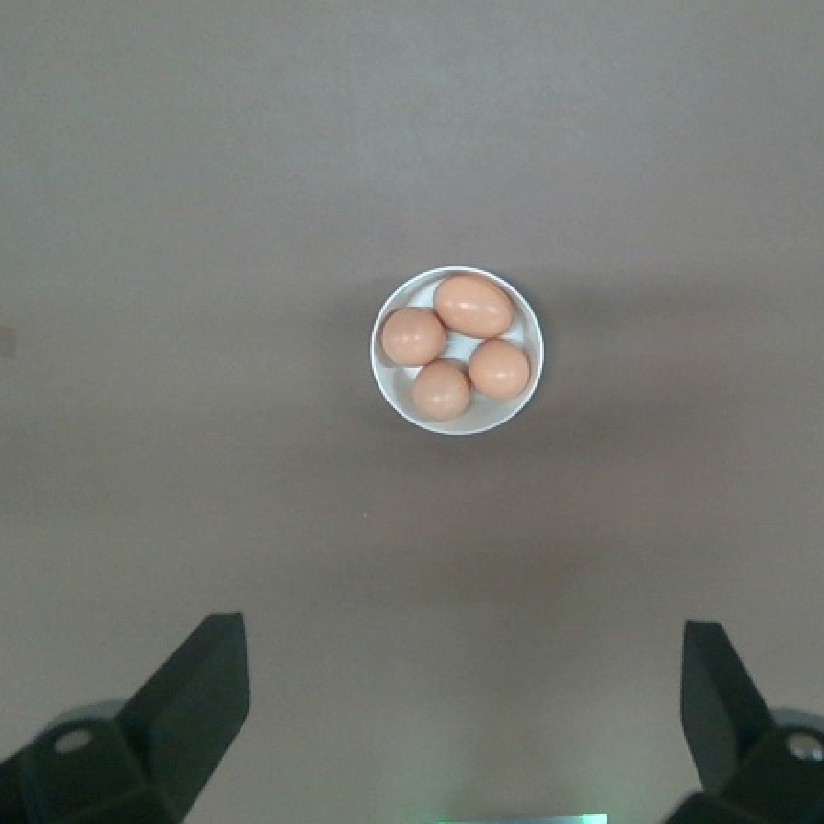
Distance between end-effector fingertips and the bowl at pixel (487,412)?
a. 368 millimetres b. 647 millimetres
a.
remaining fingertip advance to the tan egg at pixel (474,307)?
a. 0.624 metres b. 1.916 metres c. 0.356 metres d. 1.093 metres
c.
